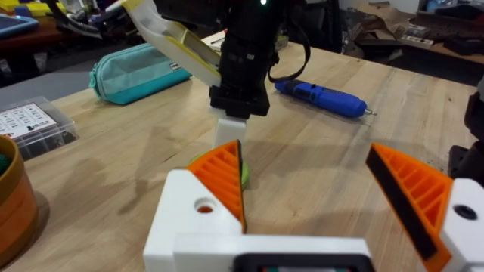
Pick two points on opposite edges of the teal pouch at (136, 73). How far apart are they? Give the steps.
Real size: about 10.2 cm
Opposite edges: (127, 48), (146, 96)
Apparent size = sqrt((146 - 127)^2 + (96 - 48)^2) = 52 px
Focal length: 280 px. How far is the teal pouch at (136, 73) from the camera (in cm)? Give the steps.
Depth = focal length * real size / apparent size = 280 * 10.2 / 52 = 54.9 cm
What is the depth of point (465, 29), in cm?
137.8
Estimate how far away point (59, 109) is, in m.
0.542
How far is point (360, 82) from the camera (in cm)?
72.8
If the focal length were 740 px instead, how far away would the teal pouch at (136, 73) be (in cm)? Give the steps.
Depth = focal length * real size / apparent size = 740 * 10.2 / 52 = 145.2 cm
